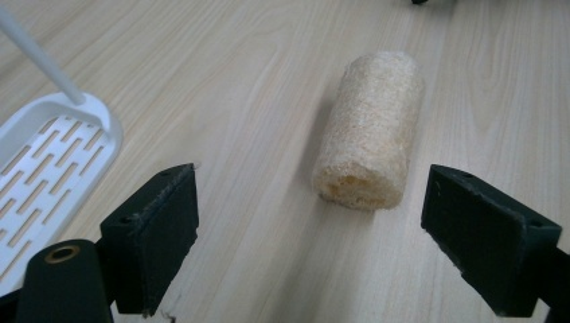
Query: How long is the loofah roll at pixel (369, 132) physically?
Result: 9 cm
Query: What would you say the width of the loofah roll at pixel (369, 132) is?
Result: 4 cm
